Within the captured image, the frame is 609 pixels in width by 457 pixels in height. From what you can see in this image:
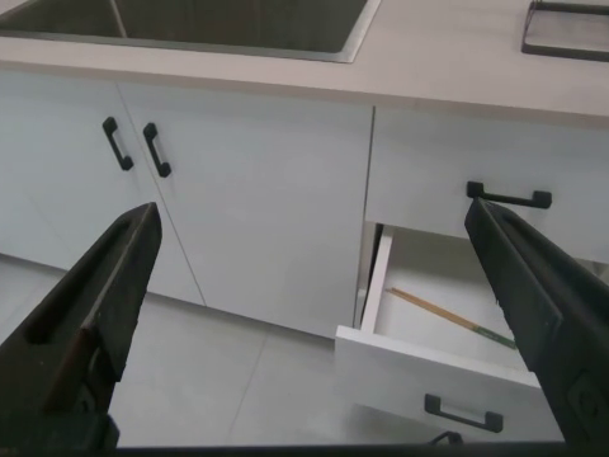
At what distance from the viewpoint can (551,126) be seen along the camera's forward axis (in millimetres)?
486

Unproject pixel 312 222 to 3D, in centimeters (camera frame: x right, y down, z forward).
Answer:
(1.1, -1.0, 71.7)

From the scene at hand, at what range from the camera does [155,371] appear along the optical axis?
105.2cm

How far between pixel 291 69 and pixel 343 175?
16.7 cm

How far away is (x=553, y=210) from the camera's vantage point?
1.879 ft

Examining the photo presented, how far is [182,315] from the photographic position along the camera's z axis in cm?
115.2

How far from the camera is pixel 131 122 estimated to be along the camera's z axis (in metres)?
0.655

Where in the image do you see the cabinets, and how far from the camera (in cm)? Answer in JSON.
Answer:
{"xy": [250, 192], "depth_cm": 70.1}

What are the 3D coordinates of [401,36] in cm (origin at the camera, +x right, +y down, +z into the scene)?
(14.0, -28.1, 61.7)

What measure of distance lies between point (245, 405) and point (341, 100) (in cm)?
77.8

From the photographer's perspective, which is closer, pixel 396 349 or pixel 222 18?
pixel 396 349

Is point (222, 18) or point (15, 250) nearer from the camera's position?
point (222, 18)

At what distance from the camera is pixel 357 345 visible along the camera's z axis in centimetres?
54.5

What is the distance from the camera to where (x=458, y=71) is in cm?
53.5

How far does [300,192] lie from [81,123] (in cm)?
38.7

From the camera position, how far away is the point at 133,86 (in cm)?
60.1

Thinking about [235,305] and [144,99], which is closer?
[144,99]

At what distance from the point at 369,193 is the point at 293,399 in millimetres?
605
